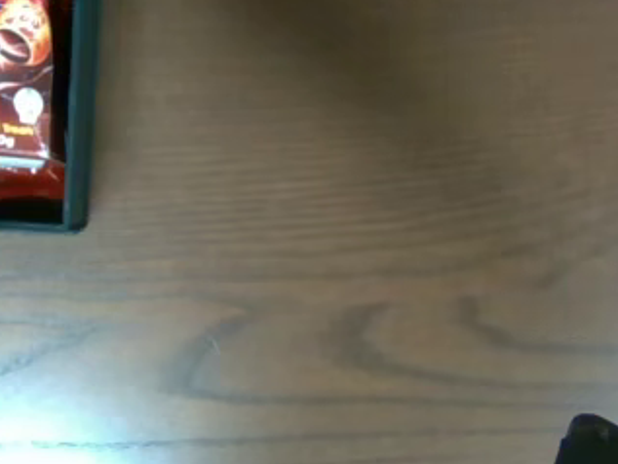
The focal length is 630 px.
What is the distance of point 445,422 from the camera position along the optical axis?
38.3cm

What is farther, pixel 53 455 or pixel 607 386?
pixel 607 386

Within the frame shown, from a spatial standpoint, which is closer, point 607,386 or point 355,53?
point 355,53

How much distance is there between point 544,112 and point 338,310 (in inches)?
6.88

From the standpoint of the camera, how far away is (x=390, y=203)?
370mm

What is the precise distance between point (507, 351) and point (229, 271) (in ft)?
0.58

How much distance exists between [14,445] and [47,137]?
0.560 feet

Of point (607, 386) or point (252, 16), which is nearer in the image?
point (252, 16)

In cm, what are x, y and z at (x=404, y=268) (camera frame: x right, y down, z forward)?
(5.4, 2.1, 37.3)

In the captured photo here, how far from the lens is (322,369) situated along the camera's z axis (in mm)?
360

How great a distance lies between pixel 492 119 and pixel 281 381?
197 mm

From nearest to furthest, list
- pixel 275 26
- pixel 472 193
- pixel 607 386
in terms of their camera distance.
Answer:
pixel 275 26 < pixel 472 193 < pixel 607 386

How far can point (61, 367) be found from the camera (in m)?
0.32

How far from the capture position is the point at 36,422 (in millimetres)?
316

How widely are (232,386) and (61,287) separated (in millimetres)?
107

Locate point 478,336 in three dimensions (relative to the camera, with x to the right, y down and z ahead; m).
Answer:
(0.100, 0.062, 0.388)

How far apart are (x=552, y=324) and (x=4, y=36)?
0.34m

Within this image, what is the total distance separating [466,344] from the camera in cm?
38.6

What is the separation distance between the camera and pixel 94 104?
31.5cm

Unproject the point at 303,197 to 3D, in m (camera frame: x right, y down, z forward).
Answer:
(-0.004, -0.019, 0.354)

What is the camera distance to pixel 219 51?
0.34 m

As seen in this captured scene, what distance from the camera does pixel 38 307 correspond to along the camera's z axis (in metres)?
0.32

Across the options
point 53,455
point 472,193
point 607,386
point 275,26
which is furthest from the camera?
point 607,386
